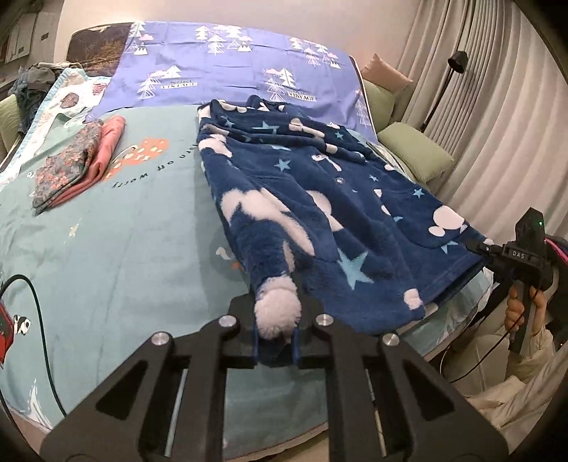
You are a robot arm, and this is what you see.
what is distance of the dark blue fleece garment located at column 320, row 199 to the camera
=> about 270mm
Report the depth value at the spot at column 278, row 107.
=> about 564mm
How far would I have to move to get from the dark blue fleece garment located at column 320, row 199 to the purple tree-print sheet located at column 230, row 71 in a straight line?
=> about 964mm
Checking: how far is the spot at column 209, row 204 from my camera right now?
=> about 245mm
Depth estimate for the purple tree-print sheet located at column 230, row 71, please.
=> about 858mm
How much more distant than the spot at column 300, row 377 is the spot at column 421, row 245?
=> about 116mm
